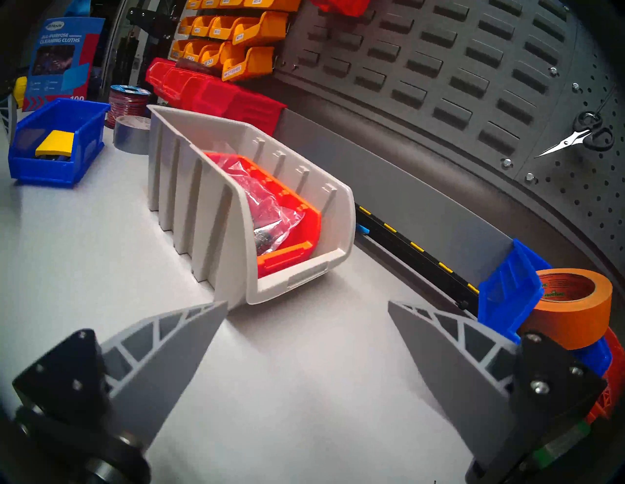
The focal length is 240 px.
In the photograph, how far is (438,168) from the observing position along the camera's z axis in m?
0.345

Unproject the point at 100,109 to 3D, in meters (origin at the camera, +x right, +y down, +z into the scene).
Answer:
(-0.354, -0.222, 0.328)

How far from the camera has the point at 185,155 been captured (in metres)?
0.184

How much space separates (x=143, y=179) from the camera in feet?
1.108

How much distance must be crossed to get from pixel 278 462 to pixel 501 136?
16.71 inches

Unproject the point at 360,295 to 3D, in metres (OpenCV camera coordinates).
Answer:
(0.072, 0.076, 0.324)

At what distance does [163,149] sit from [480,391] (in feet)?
0.922

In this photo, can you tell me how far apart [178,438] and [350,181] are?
0.381m

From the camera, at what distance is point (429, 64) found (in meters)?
0.308

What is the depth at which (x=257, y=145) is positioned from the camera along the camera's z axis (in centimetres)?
31.2

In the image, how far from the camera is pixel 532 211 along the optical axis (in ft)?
0.906

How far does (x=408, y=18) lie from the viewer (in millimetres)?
304

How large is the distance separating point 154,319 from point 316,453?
15.4 centimetres

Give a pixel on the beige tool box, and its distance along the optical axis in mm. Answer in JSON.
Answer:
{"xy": [203, 189], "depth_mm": 181}

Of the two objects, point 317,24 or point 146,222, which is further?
point 317,24

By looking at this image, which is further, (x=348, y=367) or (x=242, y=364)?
(x=348, y=367)

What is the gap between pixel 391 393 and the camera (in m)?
0.213

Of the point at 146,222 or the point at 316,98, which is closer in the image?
the point at 146,222
